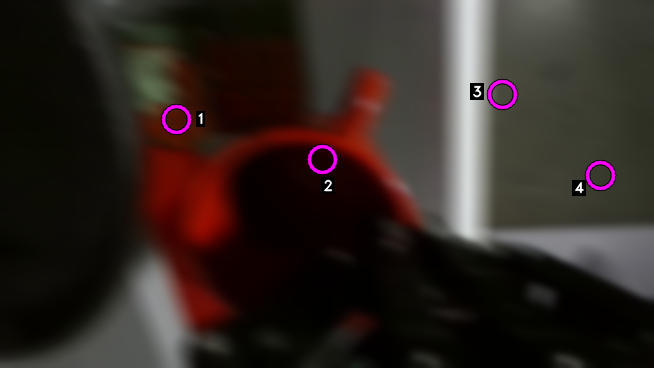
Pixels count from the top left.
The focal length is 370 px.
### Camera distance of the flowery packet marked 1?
40.8 cm.

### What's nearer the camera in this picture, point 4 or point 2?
Point 2.

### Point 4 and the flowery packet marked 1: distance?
113.8 cm.

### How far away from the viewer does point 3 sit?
101.2 cm.

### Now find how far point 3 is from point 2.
96.9 cm.

